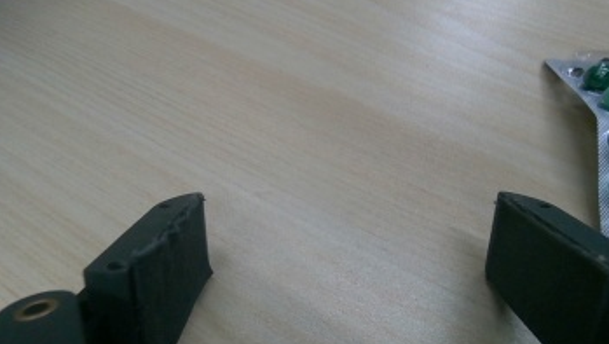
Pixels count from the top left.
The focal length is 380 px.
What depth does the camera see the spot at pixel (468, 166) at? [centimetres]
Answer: 12
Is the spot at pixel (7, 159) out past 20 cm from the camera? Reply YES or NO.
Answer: NO
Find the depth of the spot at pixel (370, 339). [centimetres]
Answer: 10
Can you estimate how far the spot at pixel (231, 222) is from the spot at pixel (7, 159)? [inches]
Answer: 3
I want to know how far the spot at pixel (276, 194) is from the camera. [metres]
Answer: 0.12
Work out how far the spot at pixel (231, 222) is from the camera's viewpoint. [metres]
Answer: 0.12
